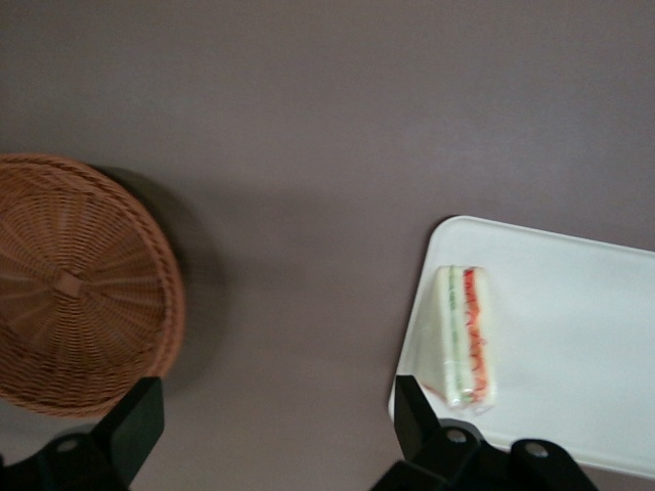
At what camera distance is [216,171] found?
1.410 feet

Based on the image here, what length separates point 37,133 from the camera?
0.431 meters

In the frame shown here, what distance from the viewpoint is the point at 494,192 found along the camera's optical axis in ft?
1.371

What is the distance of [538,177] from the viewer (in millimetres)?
412

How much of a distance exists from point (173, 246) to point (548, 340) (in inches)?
17.28

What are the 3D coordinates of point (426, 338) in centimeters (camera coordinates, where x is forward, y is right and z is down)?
(45.0, 10.9, 9.9)

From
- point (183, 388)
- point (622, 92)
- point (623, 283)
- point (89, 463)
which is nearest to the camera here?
point (89, 463)

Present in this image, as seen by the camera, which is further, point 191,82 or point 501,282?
point 501,282

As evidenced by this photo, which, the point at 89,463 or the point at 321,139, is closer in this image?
the point at 89,463

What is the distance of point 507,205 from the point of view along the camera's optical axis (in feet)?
1.378

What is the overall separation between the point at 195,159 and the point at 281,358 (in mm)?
249

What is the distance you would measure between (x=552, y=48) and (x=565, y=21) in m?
0.025

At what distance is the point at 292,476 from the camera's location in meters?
0.509

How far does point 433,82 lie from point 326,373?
344 mm

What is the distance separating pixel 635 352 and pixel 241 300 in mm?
452

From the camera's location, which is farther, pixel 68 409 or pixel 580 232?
pixel 68 409

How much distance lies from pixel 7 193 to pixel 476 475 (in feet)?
1.691

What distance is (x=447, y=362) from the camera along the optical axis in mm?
377

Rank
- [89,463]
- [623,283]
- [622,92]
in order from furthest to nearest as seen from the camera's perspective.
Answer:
[623,283] → [622,92] → [89,463]

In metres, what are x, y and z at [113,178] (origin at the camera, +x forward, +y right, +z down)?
(0.437, -0.241, -0.080)

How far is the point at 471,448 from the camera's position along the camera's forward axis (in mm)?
99

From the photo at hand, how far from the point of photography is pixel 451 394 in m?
0.361

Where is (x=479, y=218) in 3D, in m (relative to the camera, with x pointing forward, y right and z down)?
(0.423, 0.159, -0.035)
